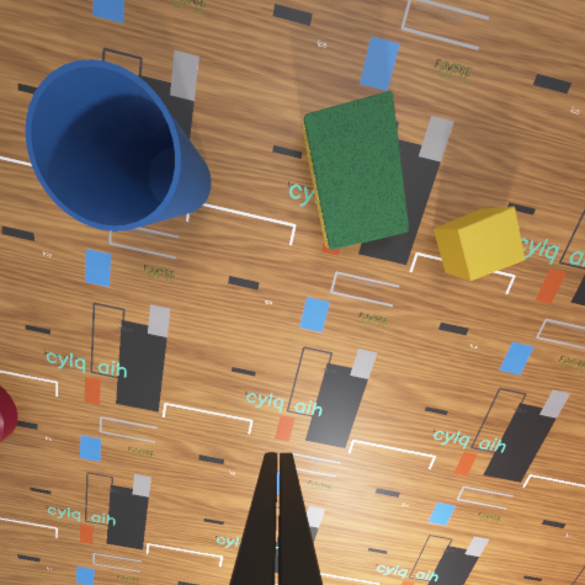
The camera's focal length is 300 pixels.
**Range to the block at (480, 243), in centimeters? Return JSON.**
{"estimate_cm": 24.0}

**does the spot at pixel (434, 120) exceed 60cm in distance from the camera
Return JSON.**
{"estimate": false}

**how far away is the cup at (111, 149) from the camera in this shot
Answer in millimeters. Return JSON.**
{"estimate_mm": 216}

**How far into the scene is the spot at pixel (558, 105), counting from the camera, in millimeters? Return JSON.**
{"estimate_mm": 261}

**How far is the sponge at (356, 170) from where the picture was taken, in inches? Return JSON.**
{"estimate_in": 9.4}

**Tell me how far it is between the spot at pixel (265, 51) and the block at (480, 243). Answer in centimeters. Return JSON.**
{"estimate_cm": 22.5}

